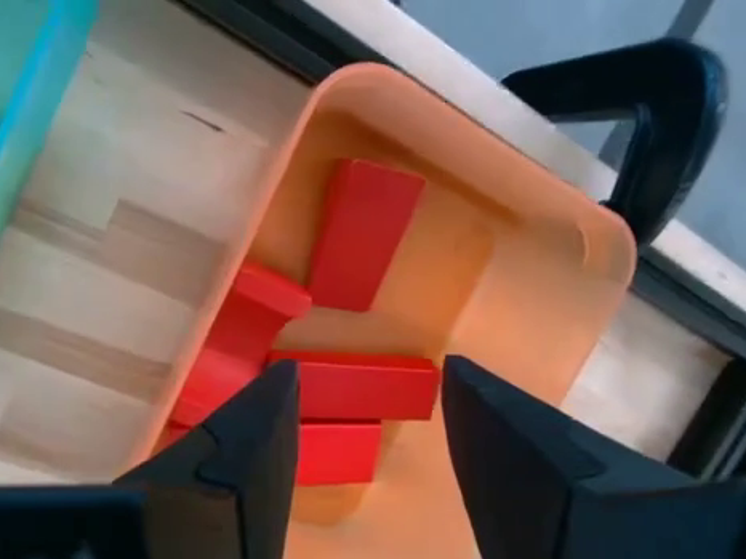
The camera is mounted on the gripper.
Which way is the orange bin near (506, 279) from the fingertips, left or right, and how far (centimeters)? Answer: right 7.0
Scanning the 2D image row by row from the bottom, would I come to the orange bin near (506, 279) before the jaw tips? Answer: no
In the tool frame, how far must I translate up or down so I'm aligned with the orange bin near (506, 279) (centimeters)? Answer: down 2.1
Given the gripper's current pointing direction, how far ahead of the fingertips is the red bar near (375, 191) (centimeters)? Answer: 9.5
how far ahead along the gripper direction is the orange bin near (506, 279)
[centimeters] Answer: 12.4
